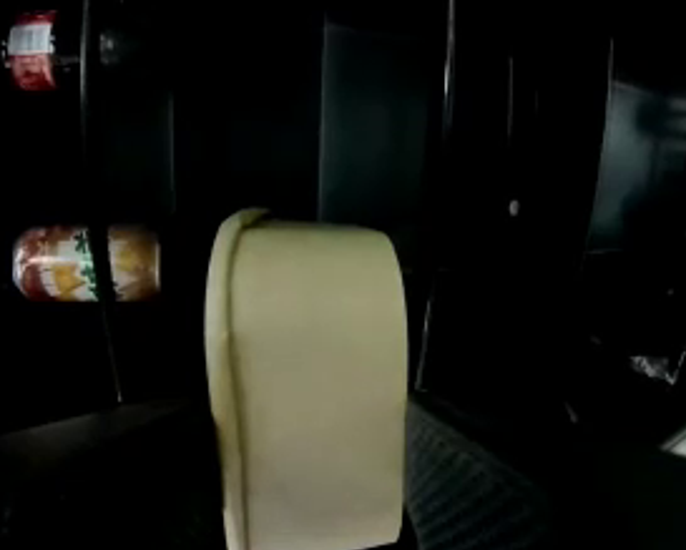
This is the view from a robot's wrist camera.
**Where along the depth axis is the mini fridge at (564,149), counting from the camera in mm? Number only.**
399

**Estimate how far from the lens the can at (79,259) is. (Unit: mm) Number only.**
261

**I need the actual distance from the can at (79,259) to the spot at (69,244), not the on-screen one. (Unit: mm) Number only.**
16

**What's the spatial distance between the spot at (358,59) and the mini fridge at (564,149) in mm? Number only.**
264

